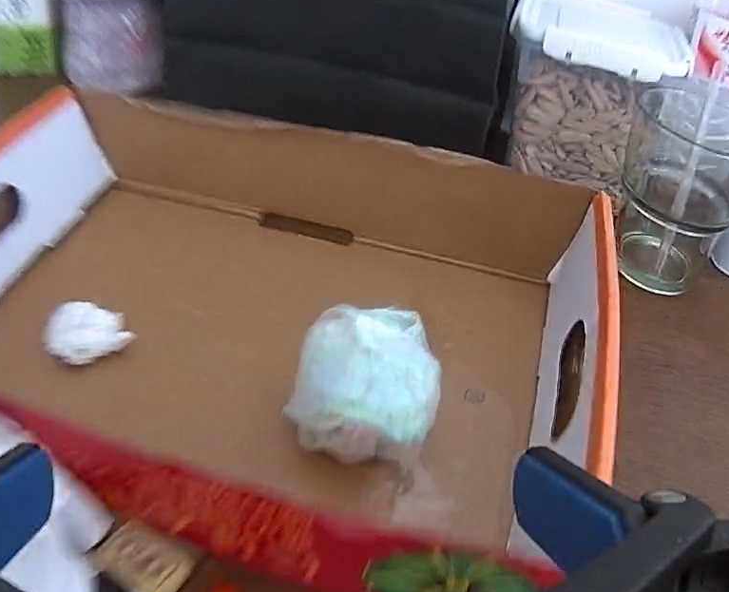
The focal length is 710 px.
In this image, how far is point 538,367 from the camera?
0.36 metres

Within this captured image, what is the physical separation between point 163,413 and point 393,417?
11.4 centimetres

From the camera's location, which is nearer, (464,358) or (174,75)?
(464,358)

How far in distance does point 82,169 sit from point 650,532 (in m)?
0.42

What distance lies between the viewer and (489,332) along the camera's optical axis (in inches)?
14.86

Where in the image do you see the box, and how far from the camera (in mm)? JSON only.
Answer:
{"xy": [604, 321], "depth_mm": 285}

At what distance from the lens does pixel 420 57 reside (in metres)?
0.46

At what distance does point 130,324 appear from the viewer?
1.165ft

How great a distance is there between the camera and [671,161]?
0.39 m

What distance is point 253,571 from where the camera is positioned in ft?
0.84

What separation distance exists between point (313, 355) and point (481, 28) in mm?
259

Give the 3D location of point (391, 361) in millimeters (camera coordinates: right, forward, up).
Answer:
(11, 276, -26)

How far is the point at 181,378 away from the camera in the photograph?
332 mm

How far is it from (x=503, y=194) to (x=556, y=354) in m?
0.10

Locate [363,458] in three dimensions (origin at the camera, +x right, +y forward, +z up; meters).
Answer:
(0.000, 0.284, -0.066)

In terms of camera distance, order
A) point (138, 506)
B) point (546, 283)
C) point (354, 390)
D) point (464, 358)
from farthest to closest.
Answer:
point (546, 283), point (464, 358), point (354, 390), point (138, 506)

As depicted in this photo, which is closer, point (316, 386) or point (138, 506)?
point (138, 506)

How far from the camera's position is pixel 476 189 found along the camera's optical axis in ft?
1.26
